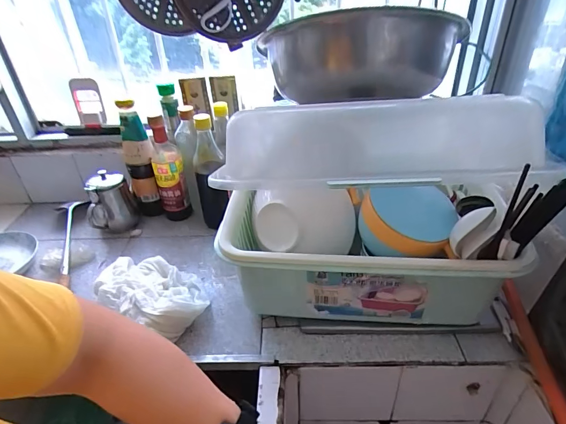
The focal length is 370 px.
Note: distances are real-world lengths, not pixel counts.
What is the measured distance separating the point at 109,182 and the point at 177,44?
0.321 m

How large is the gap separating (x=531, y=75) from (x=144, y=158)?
0.872 metres

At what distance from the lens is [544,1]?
0.631 m

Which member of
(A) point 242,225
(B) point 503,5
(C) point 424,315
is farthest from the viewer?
(B) point 503,5

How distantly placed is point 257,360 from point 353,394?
0.547 ft

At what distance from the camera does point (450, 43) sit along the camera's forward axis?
1.872 ft

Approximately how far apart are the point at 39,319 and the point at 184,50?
0.664 meters

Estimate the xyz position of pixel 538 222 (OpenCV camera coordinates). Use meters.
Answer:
(0.300, 0.013, 0.428)

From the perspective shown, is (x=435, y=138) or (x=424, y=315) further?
(x=424, y=315)

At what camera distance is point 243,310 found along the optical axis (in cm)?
61.3

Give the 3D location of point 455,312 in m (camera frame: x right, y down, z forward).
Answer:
(0.249, 0.146, 0.529)

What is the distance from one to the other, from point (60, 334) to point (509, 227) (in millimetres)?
473

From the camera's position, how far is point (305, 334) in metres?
0.574

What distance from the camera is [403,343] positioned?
0.553m

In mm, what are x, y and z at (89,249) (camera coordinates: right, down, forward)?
(-395, 77, 747)

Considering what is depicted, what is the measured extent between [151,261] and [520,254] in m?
0.583

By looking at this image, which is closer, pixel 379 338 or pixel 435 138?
pixel 435 138

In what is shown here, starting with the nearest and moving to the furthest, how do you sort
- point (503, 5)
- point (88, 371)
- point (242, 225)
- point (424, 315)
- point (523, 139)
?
point (88, 371)
point (523, 139)
point (424, 315)
point (242, 225)
point (503, 5)

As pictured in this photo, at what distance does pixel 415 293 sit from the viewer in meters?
0.505

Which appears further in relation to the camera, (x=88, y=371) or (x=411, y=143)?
(x=411, y=143)

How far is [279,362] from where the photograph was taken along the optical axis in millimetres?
540

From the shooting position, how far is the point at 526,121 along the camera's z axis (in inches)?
16.89

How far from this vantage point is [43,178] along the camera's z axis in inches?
34.70
